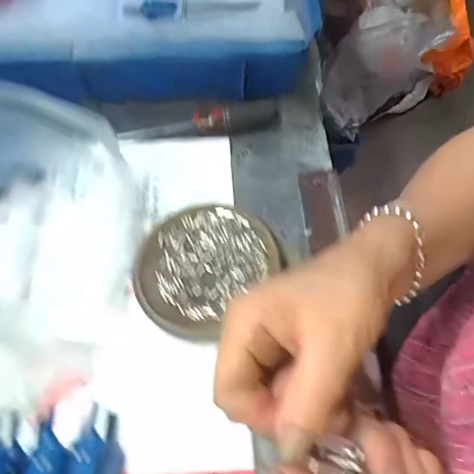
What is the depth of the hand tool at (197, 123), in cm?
41.8
